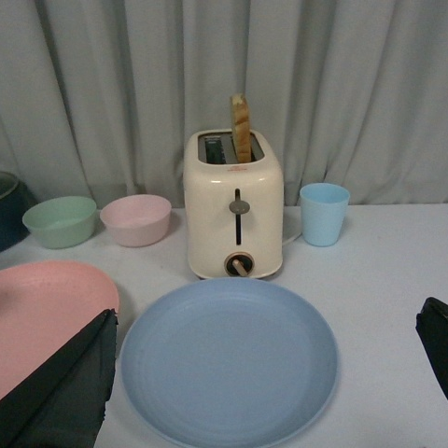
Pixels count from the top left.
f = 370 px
range to the blue plate @ (229,361) from gripper tips:
33.2cm
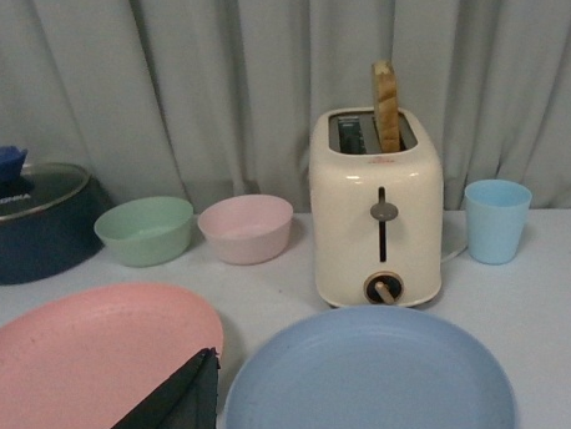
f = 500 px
range to the blue plate @ (372,415) from gripper tips:
33.3cm
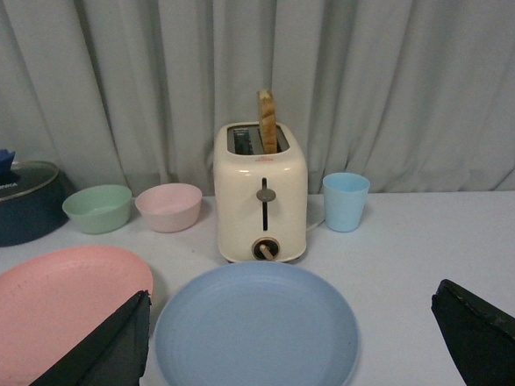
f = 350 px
range to the blue plate @ (255,341) from gripper tips:
33.1cm
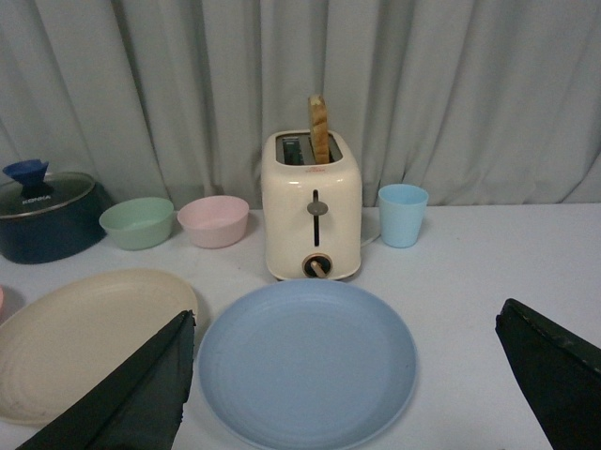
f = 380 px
range to the blue plate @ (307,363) from gripper tips:
33.2cm
